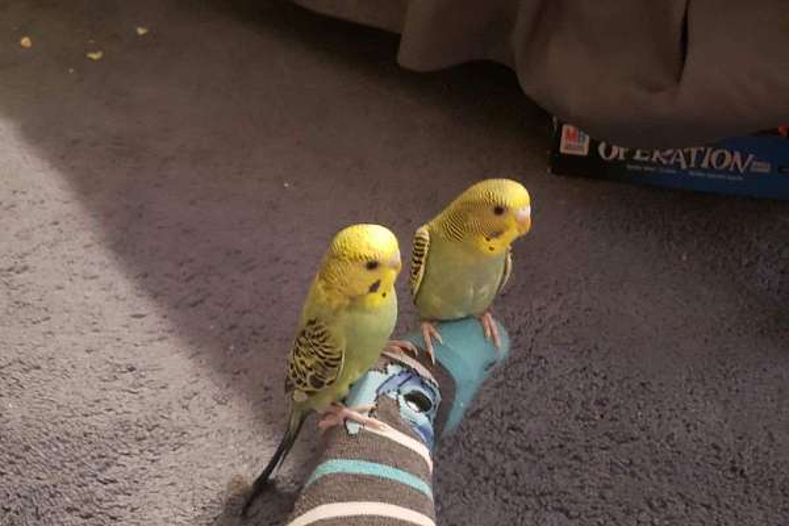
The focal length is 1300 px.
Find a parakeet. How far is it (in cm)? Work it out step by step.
Location: (339, 330)
Edges: (245, 512), (379, 225)
Apparent span = √((379 - 245)² + (512 - 225)²) = 317 px
True span ≈ 16.5 cm
Distance from the camera = focal length × true span / apparent span = 1300 × 16.5 / 317 = 67.7 cm
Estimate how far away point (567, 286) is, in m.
0.979
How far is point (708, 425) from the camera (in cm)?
87.9
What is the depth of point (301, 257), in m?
0.988
